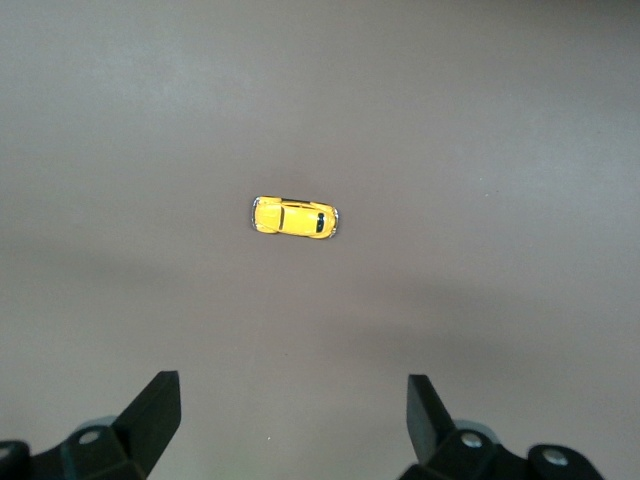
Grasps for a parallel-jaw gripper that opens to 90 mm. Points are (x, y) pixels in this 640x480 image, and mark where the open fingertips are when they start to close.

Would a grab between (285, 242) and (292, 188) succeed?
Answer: Yes

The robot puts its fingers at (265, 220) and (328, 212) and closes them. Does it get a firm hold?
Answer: No

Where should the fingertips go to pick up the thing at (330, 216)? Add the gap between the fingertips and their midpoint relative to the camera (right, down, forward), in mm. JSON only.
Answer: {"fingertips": [[294, 240], [297, 193]], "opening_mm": 63, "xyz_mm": [-36, -33, 519]}

